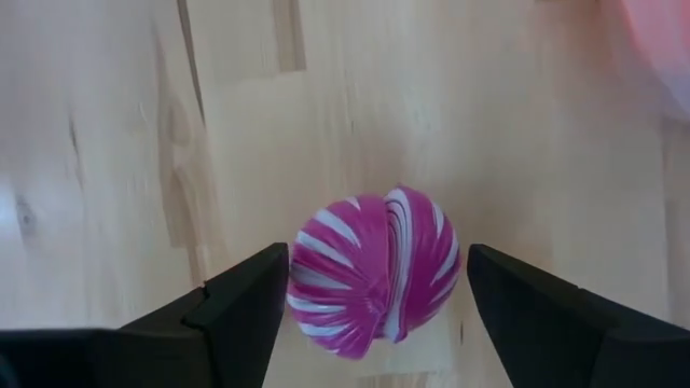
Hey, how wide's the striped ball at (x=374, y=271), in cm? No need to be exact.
5cm
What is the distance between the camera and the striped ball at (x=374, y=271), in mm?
96mm
